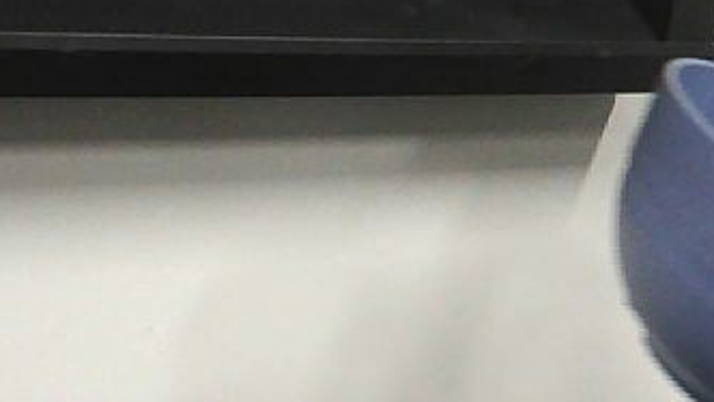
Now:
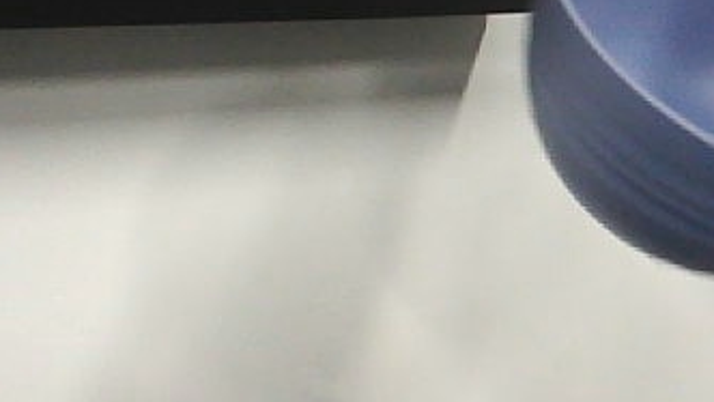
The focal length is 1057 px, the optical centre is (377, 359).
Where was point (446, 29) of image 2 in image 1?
[577, 106]
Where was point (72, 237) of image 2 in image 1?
[221, 287]
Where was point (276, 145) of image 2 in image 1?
[410, 209]
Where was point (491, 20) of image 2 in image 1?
[619, 99]
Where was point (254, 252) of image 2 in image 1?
[384, 308]
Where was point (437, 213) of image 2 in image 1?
[558, 279]
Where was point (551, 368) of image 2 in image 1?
out of view
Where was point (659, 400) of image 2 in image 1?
out of view
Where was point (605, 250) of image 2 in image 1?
out of view
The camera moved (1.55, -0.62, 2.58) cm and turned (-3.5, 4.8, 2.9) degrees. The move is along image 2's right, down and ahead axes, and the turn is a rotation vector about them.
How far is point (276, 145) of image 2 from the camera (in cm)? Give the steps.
In image 1: (410, 209)
Lens distortion: small
Corrected for the turn = (410, 209) rotated by (3.5, -4.8, -2.9) degrees = (312, 143)
Parallax in x = 312 - 276 = 36 px
Pixels from centre = 312 - 377 = -65 px
Depth = (focal length × move right - pixels from centre × move ahead) / parallax = (1057 × 1.55 - (-65) × 2.58) / 36 = (1638.35 - (-167.7)) / 36 = 1806.05 / 36 = 50.2 cm
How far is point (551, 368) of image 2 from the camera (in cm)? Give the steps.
In image 1: out of view, so can't triangulate
Depth ≈ 65.7 cm
